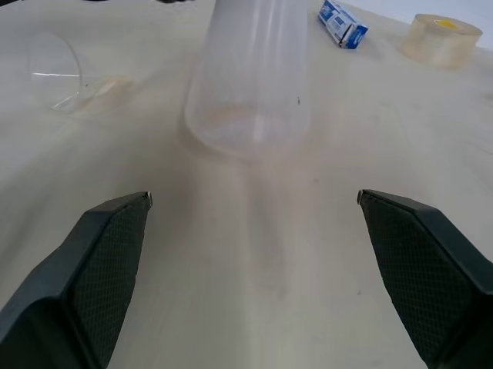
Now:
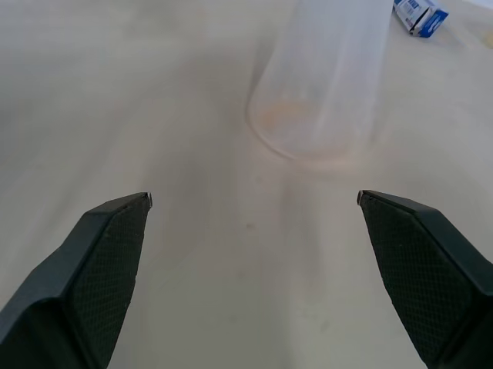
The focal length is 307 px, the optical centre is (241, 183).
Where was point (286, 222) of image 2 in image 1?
[244, 214]
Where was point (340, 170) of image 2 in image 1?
[288, 166]
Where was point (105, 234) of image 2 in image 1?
on the gripper
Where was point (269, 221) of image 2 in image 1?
[230, 214]
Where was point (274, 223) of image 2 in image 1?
[234, 215]
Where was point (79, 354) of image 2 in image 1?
on the gripper
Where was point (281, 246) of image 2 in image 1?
[242, 233]
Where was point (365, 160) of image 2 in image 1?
[308, 156]
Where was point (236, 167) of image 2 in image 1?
[197, 172]
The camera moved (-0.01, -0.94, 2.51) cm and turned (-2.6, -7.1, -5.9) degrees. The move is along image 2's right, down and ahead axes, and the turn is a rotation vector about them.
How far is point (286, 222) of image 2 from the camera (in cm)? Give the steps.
Same point in image 1: (244, 214)
Lens distortion: small
Without the rotation = (244, 214) rotated by (2.6, 7.1, 5.9) degrees = (280, 202)
Shift in y = 202 − 222 = -20 px
Pixels from centre = 202 − 183 = 19 px
Depth = (focal length × move down − pixels from centre × move ahead) / shift = (307 × (-0.94) − 19 × 2.51) / (-20) = (-288.58 − 47.69) / (-20) = -336.27 / (-20) = 16.8 cm
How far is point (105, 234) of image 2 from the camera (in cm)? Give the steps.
Same point in image 1: it moves with the camera, so can't triangulate
Depth ≈ 6.8 cm
